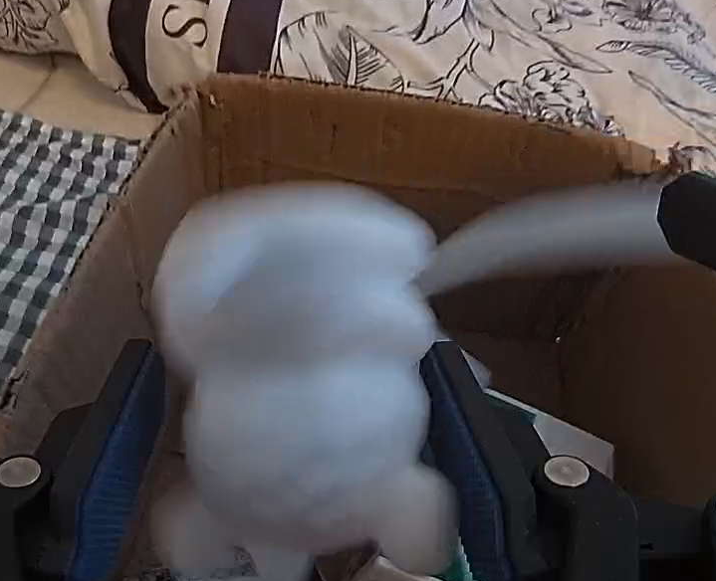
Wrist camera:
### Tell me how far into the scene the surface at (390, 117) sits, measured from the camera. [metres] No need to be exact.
0.25m

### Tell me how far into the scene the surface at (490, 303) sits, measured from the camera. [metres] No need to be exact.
0.33m

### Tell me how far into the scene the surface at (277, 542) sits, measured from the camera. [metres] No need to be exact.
0.10m

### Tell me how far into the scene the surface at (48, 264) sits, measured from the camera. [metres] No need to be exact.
0.34m

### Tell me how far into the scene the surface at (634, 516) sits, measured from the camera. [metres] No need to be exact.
0.07m

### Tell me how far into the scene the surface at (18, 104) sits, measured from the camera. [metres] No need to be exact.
0.43m

